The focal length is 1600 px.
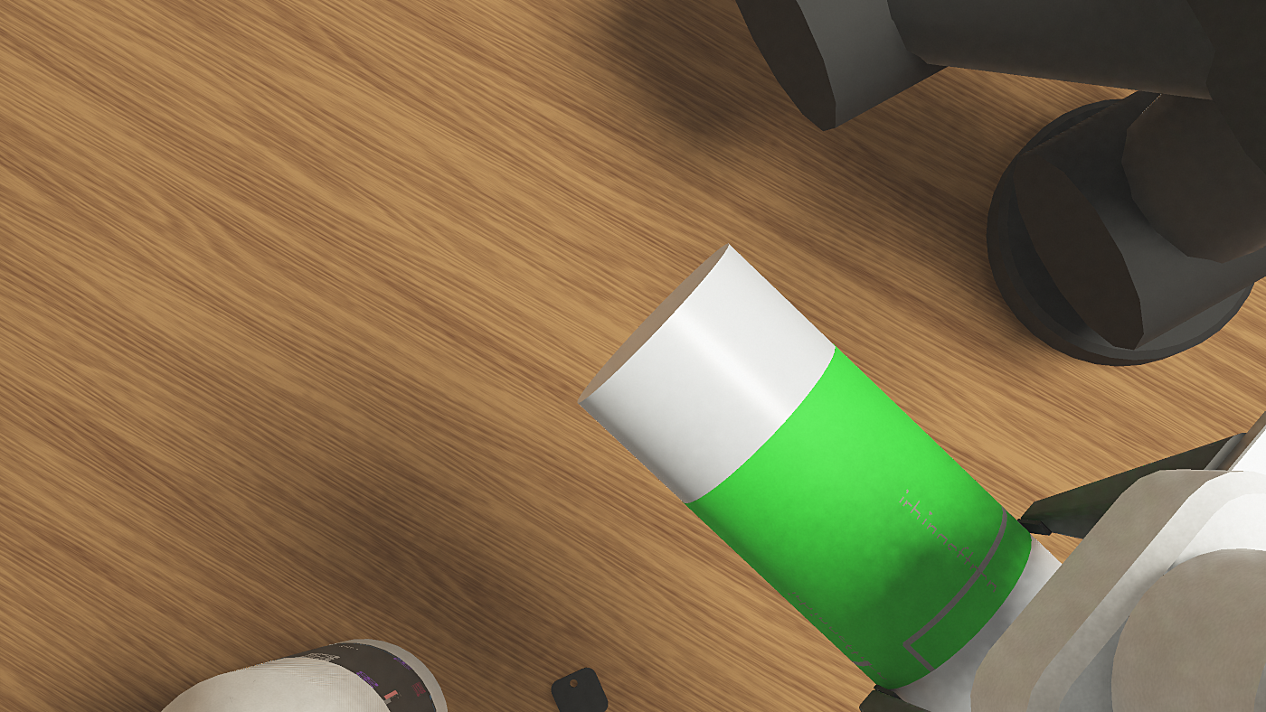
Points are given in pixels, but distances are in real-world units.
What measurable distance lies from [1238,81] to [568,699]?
0.45 m

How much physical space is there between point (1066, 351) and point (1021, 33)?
0.897 ft

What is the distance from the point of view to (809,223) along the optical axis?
838 millimetres

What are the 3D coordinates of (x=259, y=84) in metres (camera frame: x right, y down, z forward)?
(-0.198, -0.144, 0.849)

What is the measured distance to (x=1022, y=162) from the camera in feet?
2.41

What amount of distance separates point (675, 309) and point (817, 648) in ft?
1.43

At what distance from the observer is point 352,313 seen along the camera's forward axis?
2.733 feet

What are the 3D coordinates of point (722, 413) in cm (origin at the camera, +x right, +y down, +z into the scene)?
(2.3, 1.5, 41.1)

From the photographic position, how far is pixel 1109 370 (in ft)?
2.71

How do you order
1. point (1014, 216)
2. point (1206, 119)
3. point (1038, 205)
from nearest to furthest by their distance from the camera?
point (1206, 119) < point (1038, 205) < point (1014, 216)

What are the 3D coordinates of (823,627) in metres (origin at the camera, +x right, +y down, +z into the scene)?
(0.052, 0.074, 0.435)

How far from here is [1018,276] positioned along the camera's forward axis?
79.9 cm

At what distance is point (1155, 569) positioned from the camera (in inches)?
11.89

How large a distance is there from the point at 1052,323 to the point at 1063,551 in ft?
0.39

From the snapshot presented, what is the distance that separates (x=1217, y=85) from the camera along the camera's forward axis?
1.725 feet

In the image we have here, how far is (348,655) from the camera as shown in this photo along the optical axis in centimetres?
70.1

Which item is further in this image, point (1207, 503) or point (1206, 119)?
point (1206, 119)

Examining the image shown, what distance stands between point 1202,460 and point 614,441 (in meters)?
0.49

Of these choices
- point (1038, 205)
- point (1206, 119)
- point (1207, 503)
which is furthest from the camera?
point (1038, 205)

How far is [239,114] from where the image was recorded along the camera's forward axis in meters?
0.85

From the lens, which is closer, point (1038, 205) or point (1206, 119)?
point (1206, 119)

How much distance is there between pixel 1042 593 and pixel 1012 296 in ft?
1.65
